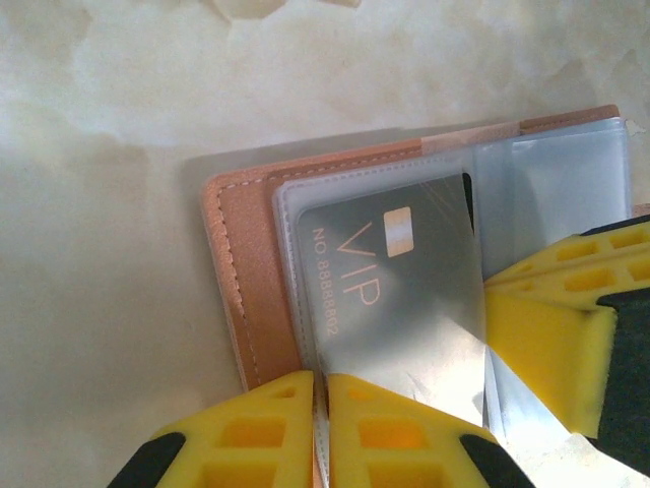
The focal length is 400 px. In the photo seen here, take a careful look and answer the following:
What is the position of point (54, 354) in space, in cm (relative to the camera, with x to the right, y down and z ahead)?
(-5.0, 2.0, 7.4)

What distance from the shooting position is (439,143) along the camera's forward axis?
4.32 inches

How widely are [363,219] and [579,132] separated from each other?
0.088 metres

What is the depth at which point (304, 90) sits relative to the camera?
95 millimetres

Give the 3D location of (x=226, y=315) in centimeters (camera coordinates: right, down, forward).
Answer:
(-2.0, 1.5, 8.8)

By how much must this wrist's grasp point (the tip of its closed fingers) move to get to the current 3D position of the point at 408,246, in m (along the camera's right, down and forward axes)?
(0.021, -0.034, 0.003)

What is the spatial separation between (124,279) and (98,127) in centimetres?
2.9

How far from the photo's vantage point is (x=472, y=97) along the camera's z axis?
120 millimetres

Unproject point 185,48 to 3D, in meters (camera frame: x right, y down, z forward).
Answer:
(-0.027, -0.041, 0.082)

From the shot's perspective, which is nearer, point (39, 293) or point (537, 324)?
point (39, 293)

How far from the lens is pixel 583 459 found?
0.159m

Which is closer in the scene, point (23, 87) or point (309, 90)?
point (23, 87)

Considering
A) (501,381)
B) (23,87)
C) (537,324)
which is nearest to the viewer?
(23,87)

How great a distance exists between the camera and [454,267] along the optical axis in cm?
10.4

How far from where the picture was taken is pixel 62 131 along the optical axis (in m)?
0.073

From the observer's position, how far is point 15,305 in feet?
0.233

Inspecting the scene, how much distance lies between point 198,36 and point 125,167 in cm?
3.2

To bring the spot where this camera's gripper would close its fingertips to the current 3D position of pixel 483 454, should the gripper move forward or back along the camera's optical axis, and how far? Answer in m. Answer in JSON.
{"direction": "back", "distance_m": 0.035}

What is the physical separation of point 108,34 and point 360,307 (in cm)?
7.5

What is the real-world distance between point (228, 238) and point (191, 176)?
0.015m

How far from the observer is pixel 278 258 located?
8.6 centimetres

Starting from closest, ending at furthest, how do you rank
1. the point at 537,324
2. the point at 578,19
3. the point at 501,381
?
the point at 537,324, the point at 501,381, the point at 578,19

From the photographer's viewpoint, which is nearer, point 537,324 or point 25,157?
point 25,157

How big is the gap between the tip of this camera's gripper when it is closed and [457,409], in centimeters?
4.4

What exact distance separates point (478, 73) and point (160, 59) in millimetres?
92

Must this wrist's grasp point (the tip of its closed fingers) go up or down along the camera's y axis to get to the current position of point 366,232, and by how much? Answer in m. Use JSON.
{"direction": "up", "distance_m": 0.038}

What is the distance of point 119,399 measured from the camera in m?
0.080
